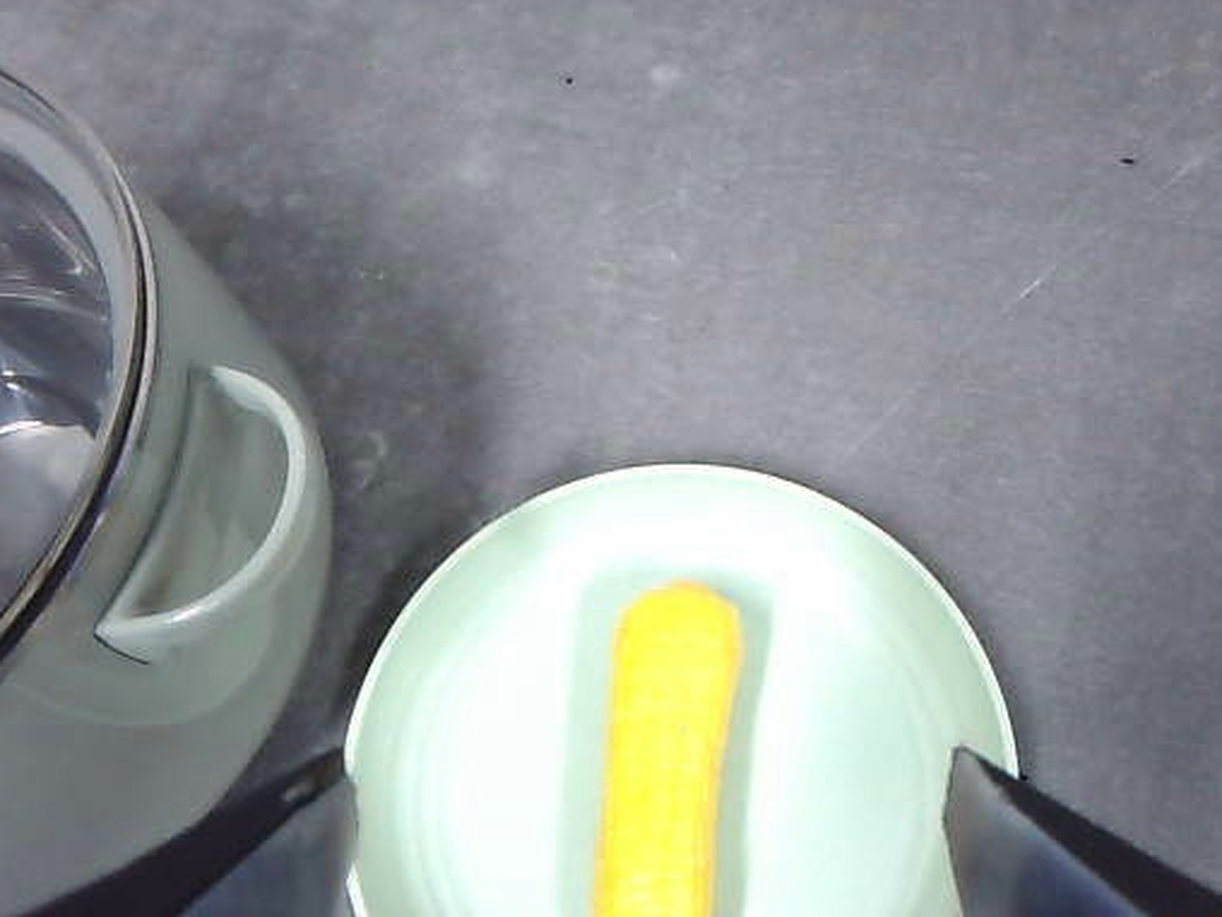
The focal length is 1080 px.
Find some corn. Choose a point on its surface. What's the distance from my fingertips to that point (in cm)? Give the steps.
Where the fingertips would meet: at (651, 776), depth ≈ 13.4 cm
Corn: at (677, 641), depth ≈ 32.0 cm
Forward = object depth - fingertip depth = 32.0 - 13.4 = 18.6 cm
Right of the fingertips ≈ 0.8 cm
Down from the fingertips ≈ -0.4 cm
Distance = √(forward² + right² + down²) = √(18.6² + 0.8² + (-0.4)²) = 18.6 cm
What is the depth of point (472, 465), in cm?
39.2
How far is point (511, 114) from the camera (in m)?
0.451
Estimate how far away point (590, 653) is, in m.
0.358
